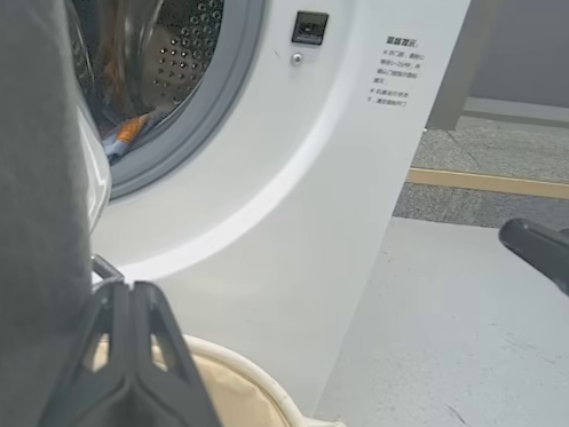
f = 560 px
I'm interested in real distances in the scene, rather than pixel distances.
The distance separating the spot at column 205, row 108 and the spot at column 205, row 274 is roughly 14.8 centimetres.
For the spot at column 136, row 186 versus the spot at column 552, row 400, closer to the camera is the spot at column 136, row 186.
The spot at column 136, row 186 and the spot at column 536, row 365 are 74.5 centimetres apart.
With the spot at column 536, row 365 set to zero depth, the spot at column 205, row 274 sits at -45.8 centimetres.
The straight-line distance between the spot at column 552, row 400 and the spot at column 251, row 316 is 57.4 centimetres.
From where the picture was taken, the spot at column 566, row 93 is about 149.0 centimetres away.
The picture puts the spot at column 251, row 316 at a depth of 52.9 centimetres.
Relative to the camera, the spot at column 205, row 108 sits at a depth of 43.4 centimetres.
